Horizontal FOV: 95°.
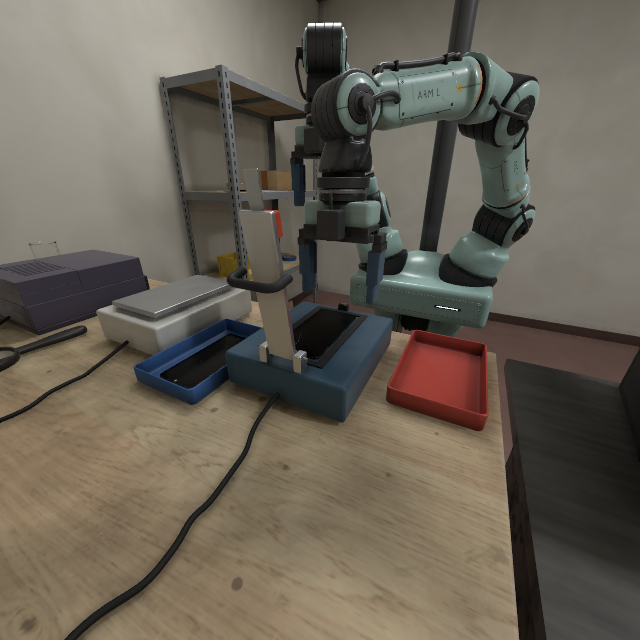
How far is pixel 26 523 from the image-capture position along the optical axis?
10.32 inches

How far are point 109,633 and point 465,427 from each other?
1.237 ft

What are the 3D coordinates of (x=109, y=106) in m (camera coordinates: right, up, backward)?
(-0.913, 0.926, -1.262)

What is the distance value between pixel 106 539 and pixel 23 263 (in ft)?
2.35

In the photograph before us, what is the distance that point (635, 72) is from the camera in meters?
1.81

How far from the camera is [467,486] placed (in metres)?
0.30

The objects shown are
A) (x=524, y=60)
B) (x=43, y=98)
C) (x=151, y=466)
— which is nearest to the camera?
(x=151, y=466)

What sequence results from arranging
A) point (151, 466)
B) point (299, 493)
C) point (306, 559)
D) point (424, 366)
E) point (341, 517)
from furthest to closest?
point (424, 366) → point (151, 466) → point (299, 493) → point (341, 517) → point (306, 559)

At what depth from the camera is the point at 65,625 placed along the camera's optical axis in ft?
0.66

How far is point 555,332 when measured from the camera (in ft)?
8.21

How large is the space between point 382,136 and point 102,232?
231.7cm

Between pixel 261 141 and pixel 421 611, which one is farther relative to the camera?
pixel 261 141

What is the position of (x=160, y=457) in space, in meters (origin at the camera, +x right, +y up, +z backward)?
(-0.179, -0.154, -0.326)

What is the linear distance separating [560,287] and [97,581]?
3.08 metres

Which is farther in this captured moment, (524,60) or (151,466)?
(524,60)

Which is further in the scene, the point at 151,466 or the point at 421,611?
the point at 151,466

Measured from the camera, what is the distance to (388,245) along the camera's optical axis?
84.0 centimetres

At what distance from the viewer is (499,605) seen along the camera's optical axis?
0.21m

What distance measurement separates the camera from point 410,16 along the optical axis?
2.18 metres

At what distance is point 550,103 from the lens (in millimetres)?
2022

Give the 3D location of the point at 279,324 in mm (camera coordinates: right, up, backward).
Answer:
(-48, -5, -348)

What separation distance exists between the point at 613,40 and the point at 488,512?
2.95 meters

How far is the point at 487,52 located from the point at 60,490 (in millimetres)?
3091
